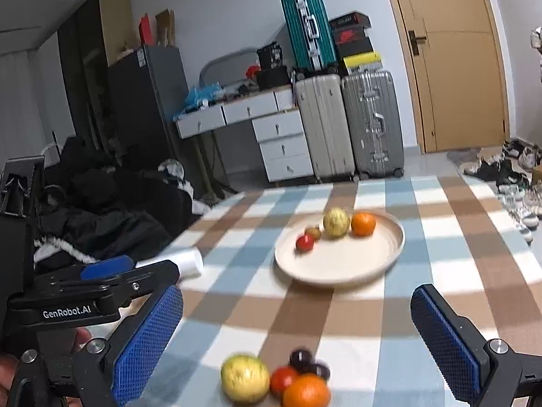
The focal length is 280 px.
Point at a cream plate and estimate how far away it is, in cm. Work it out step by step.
Pixel: (347, 259)
Edge pixels: (274, 254), (403, 243)
Apparent span = sqrt((403 - 274)^2 + (254 - 243)^2) = 129 px
Physical span ≈ 21.3 cm
Distance = focal length * physical span / apparent span = 280 * 21.3 / 129 = 46.2 cm
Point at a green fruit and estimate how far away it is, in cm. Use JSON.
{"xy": [244, 374], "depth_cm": 22.8}
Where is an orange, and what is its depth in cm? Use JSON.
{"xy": [307, 396], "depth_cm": 20.2}
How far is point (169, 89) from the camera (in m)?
2.285
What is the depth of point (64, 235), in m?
0.686
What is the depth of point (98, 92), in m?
2.262
